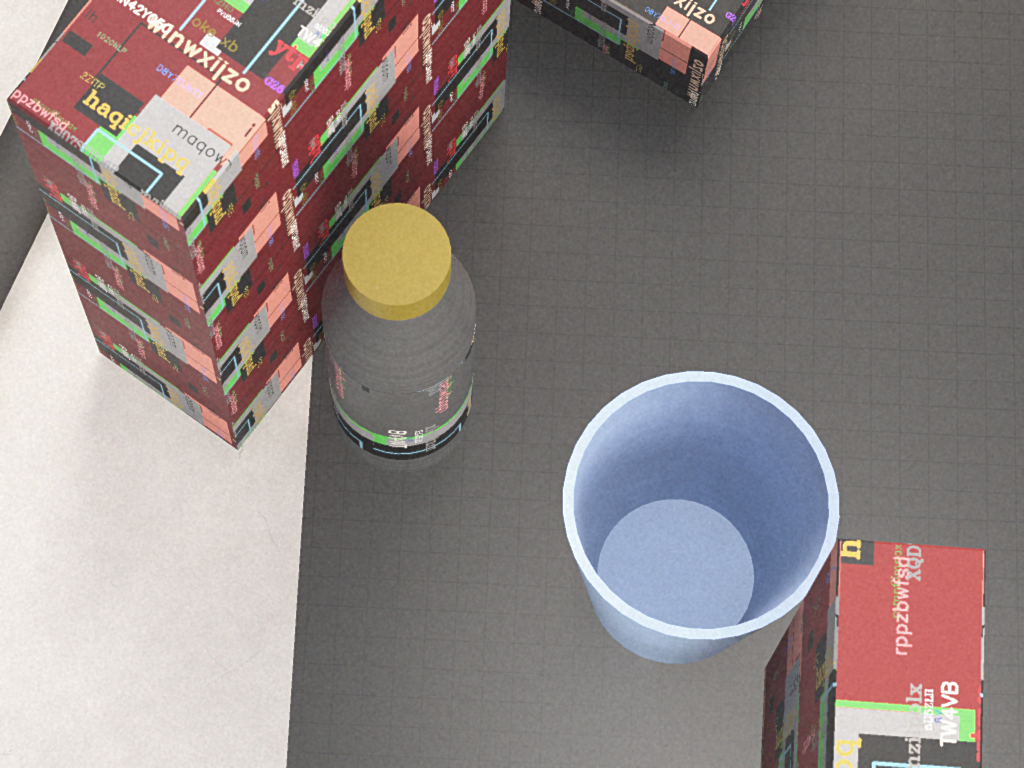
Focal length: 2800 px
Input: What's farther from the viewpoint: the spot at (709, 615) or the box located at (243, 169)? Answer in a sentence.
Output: Looking at the spot at (709, 615) and the box located at (243, 169), the one further back is the spot at (709, 615).
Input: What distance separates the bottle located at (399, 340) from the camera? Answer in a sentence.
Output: The distance between the lens and the bottle located at (399, 340) is 792 mm.
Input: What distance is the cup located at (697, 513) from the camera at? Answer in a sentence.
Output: By my estimate, the cup located at (697, 513) is 897 mm from the camera.
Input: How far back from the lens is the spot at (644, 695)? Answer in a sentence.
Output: The spot at (644, 695) has a depth from the camera of 883 mm.
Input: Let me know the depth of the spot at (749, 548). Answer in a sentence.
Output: In camera coordinates, the spot at (749, 548) has a depth of 893 mm.
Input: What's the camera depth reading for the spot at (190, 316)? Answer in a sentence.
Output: Relative to the camera, the spot at (190, 316) sits at a depth of 786 mm.
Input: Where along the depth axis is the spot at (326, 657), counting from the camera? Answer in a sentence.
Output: The spot at (326, 657) is at a depth of 884 mm.
